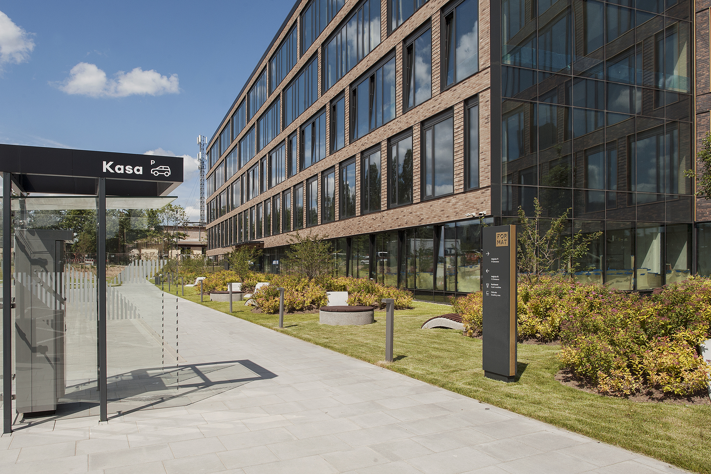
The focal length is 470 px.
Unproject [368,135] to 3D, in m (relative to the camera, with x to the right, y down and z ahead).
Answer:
(0.72, -5.73, 26.89)

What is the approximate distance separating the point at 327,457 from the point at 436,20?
20.4 metres

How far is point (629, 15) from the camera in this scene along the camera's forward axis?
21.0m

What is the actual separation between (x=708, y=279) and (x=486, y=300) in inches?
252

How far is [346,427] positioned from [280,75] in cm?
4242

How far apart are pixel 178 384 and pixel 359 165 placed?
21.5 m

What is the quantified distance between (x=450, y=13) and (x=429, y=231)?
31.0ft

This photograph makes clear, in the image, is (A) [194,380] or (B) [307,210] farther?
(B) [307,210]

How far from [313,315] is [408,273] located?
7.25 meters

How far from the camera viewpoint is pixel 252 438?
5.23m

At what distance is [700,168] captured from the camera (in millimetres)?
21375

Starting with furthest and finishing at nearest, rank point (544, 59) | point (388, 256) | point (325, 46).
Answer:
point (325, 46), point (388, 256), point (544, 59)

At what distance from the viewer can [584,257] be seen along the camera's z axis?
63.8 feet

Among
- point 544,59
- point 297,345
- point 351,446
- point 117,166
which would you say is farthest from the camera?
point 544,59

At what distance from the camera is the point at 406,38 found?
23391mm

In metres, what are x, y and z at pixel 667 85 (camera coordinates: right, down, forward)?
(14.42, -7.01, 21.91)

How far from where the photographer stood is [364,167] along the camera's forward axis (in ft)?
90.8

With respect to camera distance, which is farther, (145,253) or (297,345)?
(297,345)

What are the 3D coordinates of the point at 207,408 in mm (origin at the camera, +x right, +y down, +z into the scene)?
(-1978, 2290, 6352)

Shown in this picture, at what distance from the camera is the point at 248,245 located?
48969mm

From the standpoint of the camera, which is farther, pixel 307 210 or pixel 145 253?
pixel 307 210

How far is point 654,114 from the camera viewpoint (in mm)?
21578

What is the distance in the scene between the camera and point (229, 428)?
556cm
